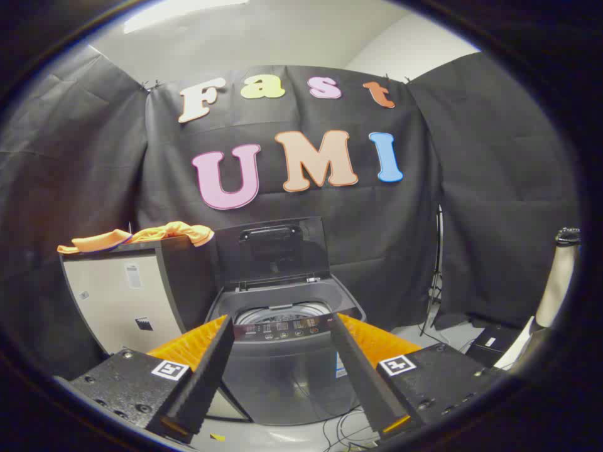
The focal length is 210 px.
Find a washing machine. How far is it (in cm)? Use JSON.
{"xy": [281, 295], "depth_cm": 62.8}
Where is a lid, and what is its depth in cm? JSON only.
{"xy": [270, 250], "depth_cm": 64.9}
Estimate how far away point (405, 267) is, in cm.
91.6
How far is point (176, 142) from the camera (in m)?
0.791
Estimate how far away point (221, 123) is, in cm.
78.7
